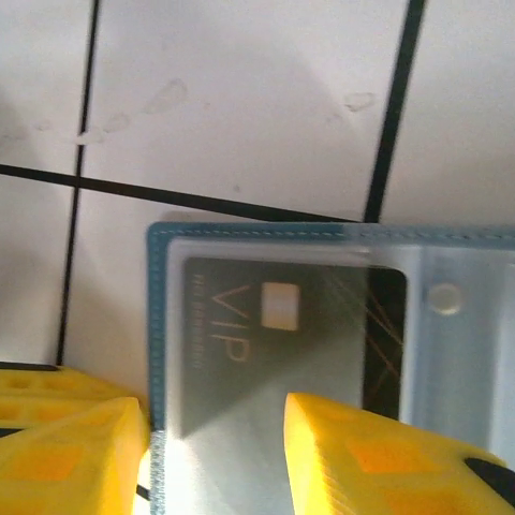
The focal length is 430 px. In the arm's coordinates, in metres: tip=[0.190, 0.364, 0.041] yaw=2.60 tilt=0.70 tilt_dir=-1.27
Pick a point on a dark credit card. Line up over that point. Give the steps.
Dark credit card: pixel (288, 334)
Where the gripper would land: (246, 395)
Offset right in the picture ≈ 0.011 m
Offset up in the picture ≈ 0.017 m
Picture right, in the arm's axes = (cos(yaw), sin(yaw)) = (cos(2.60), sin(2.60)) = (-0.857, 0.516)
Picture up, in the arm's axes = (-sin(yaw), cos(yaw)) = (-0.516, -0.857)
Move = offset right × picture right + offset up × picture up = 0.011 × (-0.857, 0.516) + 0.017 × (-0.516, -0.857) = (-0.018, -0.009) m
Goal = tip + move = (0.190, 0.364) + (-0.018, -0.009) = (0.172, 0.355) m
Length of the move = √((-0.018)² + (-0.009)²) = 0.02012 m
Lined up to begin with (within 0.02 m)? 0.02012 ≥ 0.02, so no
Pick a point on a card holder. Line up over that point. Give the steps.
Card holder: pixel (160, 323)
Where the gripper would land: (246, 395)
Offset right in the picture ≈ -0.029 m
Offset up in the picture ≈ 0.017 m
Picture right, in the arm's axes = (cos(yaw), sin(yaw)) = (cos(2.60), sin(2.60)) = (-0.857, 0.516)
Picture up, in the arm's axes = (-sin(yaw), cos(yaw)) = (-0.516, -0.857)
Move = offset right × picture right + offset up × picture up = -0.029 × (-0.857, 0.516) + 0.017 × (-0.516, -0.857) = (0.016, -0.030) m
Goal = tip + move = (0.190, 0.364) + (0.016, -0.030) = (0.206, 0.334) m
Length of the move = √(0.016² + (-0.030)²) = 0.034 m
Lined up to begin with (within 0.02 m)? 0.034 ≥ 0.02, so no
